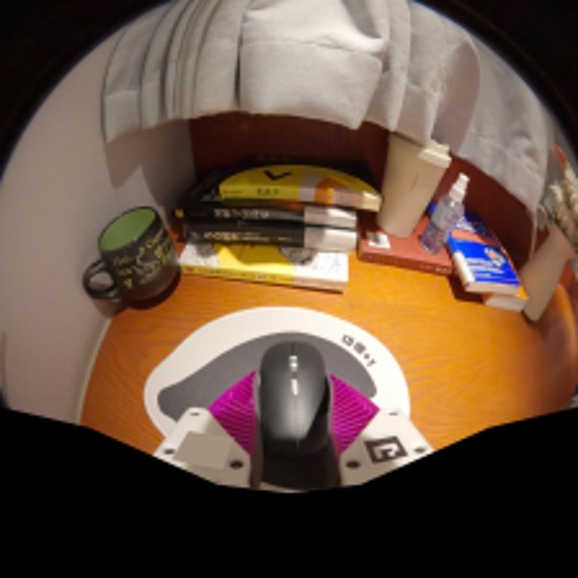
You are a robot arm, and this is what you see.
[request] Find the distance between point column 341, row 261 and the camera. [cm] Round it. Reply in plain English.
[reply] Its depth is about 27cm.
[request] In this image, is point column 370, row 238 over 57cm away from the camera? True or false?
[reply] false
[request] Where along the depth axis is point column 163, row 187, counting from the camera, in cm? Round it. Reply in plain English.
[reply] Estimated at 30cm.
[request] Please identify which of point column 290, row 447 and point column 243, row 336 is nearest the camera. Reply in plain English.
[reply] Point column 290, row 447, by the look of it.
